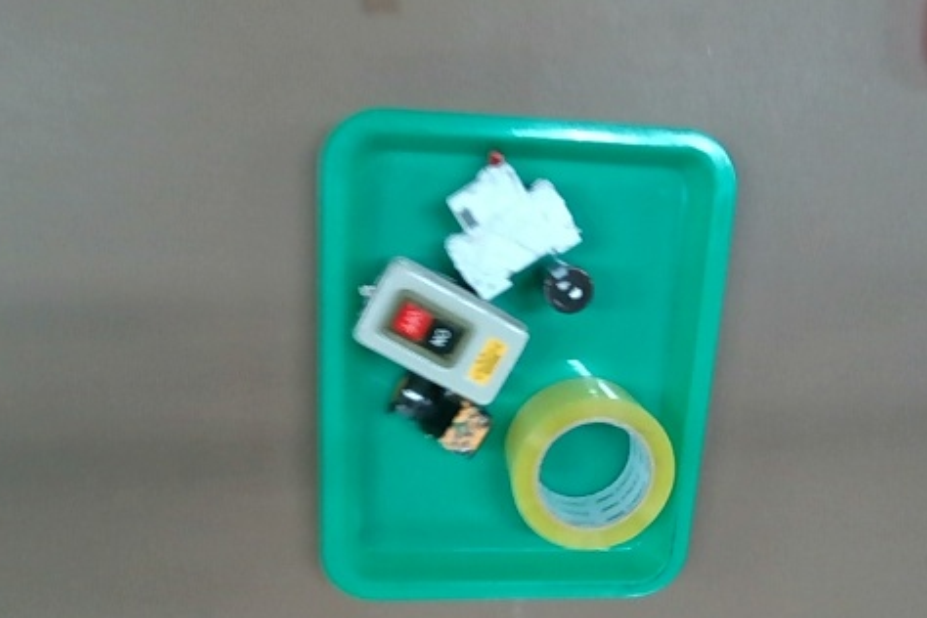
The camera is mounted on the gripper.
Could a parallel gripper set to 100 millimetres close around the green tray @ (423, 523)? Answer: nope
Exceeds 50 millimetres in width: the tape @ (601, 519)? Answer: yep
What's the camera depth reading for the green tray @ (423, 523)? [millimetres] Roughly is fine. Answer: 558
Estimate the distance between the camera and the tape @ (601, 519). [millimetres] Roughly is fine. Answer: 532
